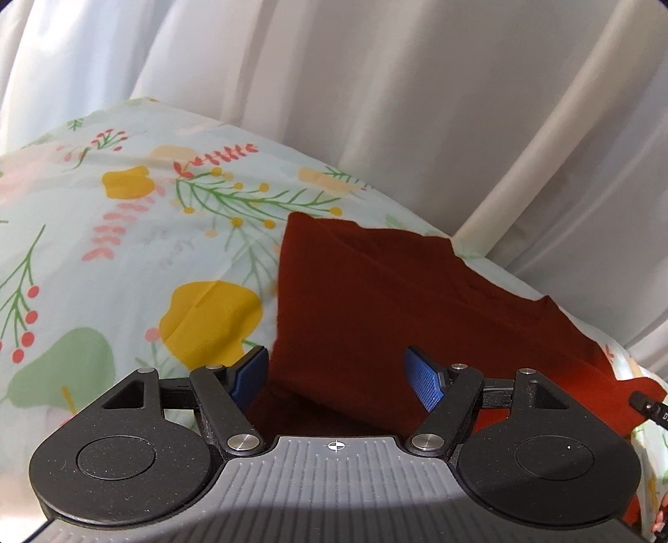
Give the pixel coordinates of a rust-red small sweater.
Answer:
(376, 301)

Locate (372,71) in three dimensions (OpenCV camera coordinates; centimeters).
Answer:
(4.3, -23.6, 30.8)

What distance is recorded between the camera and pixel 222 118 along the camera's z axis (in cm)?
39.6

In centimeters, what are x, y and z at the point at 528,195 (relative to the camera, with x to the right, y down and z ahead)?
(23.2, -9.5, 31.5)

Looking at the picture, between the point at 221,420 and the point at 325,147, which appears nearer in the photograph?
the point at 221,420

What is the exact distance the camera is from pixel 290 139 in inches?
15.75

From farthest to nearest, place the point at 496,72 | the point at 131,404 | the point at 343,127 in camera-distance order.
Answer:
the point at 343,127, the point at 496,72, the point at 131,404

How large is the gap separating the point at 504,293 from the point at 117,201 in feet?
1.334

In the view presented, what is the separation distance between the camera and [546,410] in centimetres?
6.2

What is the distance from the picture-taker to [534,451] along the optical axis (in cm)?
4.9

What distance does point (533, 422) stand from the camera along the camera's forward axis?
0.194 ft

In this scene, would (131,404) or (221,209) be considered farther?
(221,209)

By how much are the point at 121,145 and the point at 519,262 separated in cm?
56.6

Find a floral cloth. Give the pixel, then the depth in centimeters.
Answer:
(125, 233), 21.0 centimeters

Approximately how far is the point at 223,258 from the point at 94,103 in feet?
1.518

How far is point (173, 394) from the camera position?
8.4 cm

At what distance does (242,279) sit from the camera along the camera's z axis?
0.222m

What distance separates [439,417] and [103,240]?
254 mm

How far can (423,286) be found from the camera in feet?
0.885
